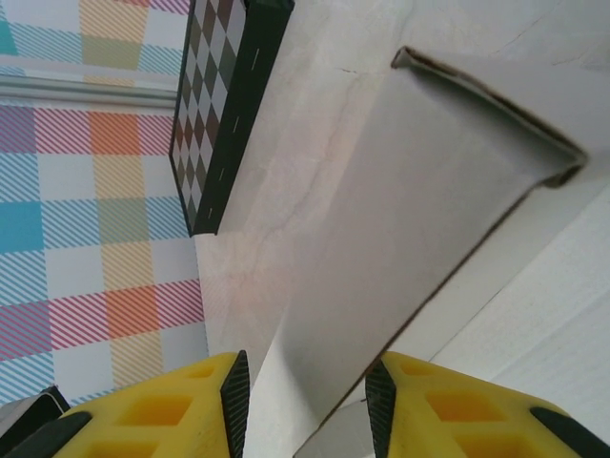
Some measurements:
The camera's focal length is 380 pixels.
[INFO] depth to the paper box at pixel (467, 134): 48 mm.
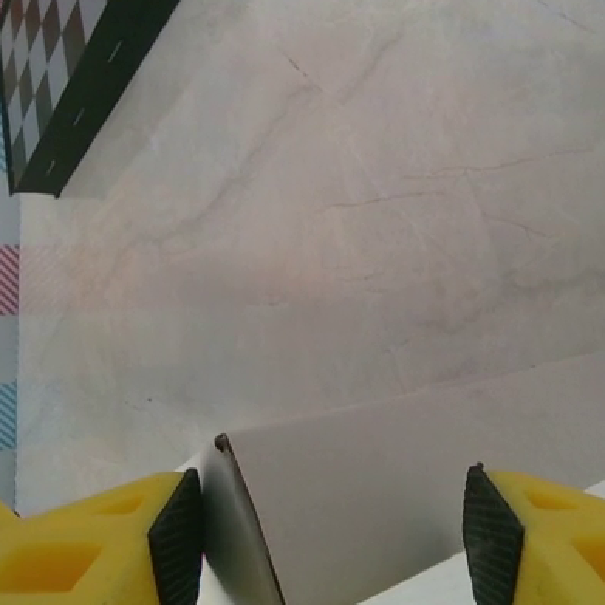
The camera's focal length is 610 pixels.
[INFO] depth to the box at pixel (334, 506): 92 mm.
